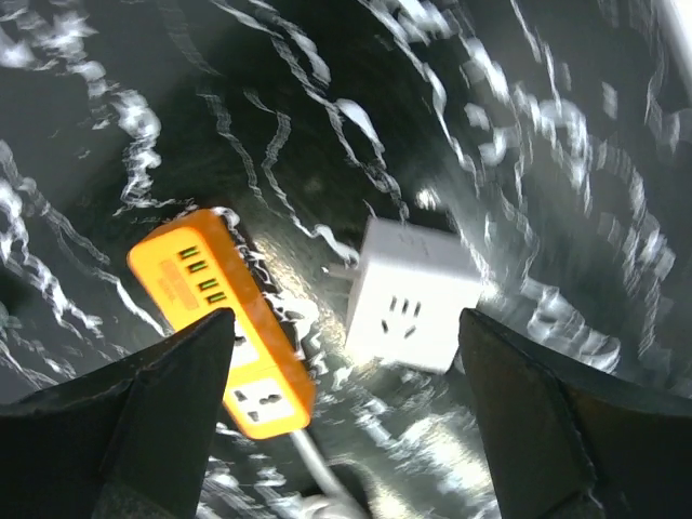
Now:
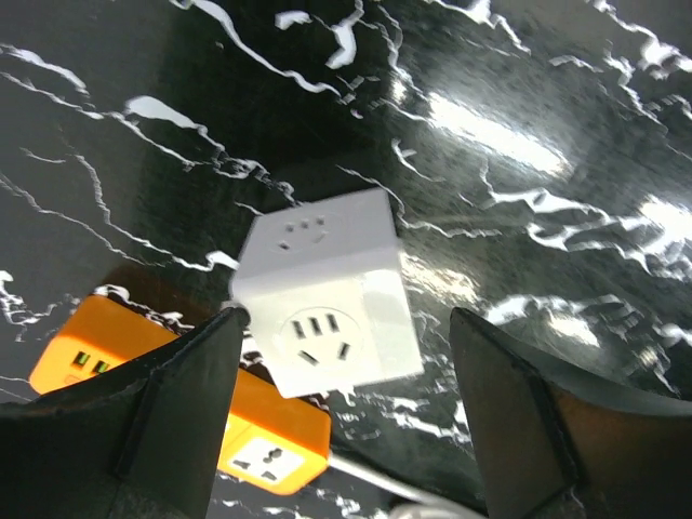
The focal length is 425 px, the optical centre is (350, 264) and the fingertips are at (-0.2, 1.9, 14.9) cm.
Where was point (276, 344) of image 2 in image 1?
[370, 306]
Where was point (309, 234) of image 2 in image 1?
[421, 249]
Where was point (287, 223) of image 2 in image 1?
[399, 233]
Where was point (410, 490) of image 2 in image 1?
[335, 481]
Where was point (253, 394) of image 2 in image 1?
[280, 346]
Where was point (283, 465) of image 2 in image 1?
[272, 411]
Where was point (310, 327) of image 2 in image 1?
[401, 305]
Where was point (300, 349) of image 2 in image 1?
[383, 317]
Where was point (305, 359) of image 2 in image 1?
[382, 326]
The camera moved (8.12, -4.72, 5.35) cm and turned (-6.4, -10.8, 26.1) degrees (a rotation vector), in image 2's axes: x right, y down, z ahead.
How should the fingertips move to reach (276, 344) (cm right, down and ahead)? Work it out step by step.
Match in image 1: (370, 306)
Lens distortion: small
With the camera's turn undone = (370, 306) rotated by (6.4, 10.8, -26.1) degrees = (455, 229)
Disparity in x = 455 - 276 = 179 px
Pixels from centre = 455 - 350 = 105 px
Depth = (focal length · move right - pixels from centre · move ahead) / disparity = (425 · 8.12 - 105 · 5.35) / 179 = (3451 - 561.75) / 179 = 2889.25 / 179 = 16.1 cm
Right of the camera = (x - centre x) · depth / focal length = (276 - 350) · 16.1 / 425 = -2.8 cm
Down from the camera = (y - centre y) · depth / focal length = (344 - 264) · 16.1 / 425 = 3.0 cm
From the fingertips = (right, down, depth) - fingertips = (-2.8, 3.0, 16.1) - (-0.2, 1.9, 14.9) = (-2.6, 1.1, 1.2) cm
Between the fingers? maybe
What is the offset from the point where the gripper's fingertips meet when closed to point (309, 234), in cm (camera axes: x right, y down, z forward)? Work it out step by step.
Match in image 1: (421, 249)
Lens distortion: small
With the camera's turn undone = (421, 249) rotated by (6.4, 10.8, -26.1) degrees = (480, 150)
Disparity in x = 480 - 309 = 171 px
Pixels from centre = 480 - 350 = 130 px
Depth = (focal length · move right - pixels from centre · move ahead) / disparity = (425 · 8.12 - 130 · 5.35) / 171 = (3451 - 695.5) / 171 = 2755.5 / 171 = 16.1 cm
Right of the camera = (x - centre x) · depth / focal length = (309 - 350) · 16.1 / 425 = -1.6 cm
Down from the camera = (y - centre y) · depth / focal length = (234 - 264) · 16.1 / 425 = -1.1 cm
From the fingertips = (right, down, depth) - fingertips = (-1.6, -1.1, 16.1) - (-0.2, 1.9, 14.9) = (-1.4, -3.0, 1.2) cm
Between the fingers? no
